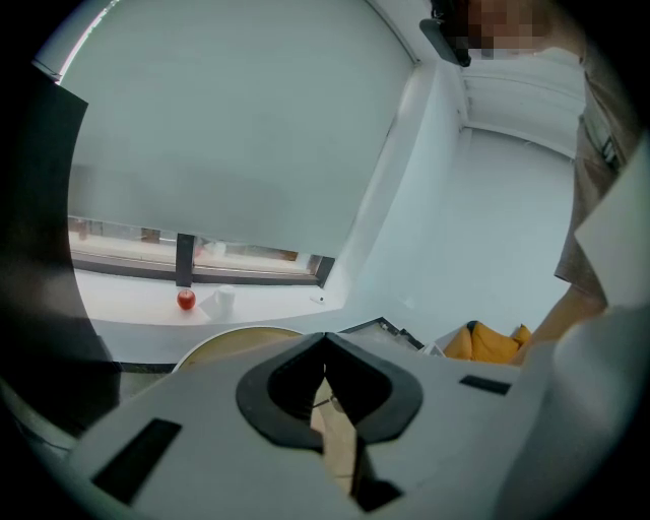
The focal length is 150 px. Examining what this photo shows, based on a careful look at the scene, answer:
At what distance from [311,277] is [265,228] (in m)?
0.61

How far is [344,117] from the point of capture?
636mm

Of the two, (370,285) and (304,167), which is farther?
(370,285)

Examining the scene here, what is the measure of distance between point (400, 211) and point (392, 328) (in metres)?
1.40

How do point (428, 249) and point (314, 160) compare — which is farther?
point (428, 249)

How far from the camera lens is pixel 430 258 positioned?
150.9cm

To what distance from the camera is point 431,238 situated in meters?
1.51

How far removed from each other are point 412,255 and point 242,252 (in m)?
1.52

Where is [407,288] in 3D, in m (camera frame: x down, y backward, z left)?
(0.341, -1.652, -0.966)

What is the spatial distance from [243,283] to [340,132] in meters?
1.00

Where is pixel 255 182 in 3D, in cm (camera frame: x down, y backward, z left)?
(-32.4, -56.9, 29.0)

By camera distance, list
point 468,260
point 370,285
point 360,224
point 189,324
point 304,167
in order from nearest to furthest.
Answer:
1. point 189,324
2. point 304,167
3. point 360,224
4. point 370,285
5. point 468,260

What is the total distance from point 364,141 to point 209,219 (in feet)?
3.03

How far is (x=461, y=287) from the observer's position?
4.150 ft

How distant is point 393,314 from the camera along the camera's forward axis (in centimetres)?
173.8

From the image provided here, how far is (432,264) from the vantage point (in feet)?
4.89

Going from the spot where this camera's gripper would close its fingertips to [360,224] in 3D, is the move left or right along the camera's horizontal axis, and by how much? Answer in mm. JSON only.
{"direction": "right", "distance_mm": 227}

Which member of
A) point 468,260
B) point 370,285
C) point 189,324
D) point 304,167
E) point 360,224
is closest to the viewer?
point 189,324

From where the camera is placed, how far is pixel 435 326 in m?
1.40

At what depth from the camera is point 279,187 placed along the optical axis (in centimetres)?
64.0

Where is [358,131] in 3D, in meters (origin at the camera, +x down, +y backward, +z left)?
(-0.736, -0.719, -0.189)

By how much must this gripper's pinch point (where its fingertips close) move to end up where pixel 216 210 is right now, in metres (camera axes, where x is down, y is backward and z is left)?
(-0.250, -0.417, 0.441)

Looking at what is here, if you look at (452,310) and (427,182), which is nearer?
(427,182)

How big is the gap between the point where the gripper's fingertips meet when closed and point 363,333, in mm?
1592

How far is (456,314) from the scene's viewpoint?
126.7cm

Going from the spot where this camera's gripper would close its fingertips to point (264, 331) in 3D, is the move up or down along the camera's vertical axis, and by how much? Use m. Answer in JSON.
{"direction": "down", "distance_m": 0.230}

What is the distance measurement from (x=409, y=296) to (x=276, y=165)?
1.79 meters
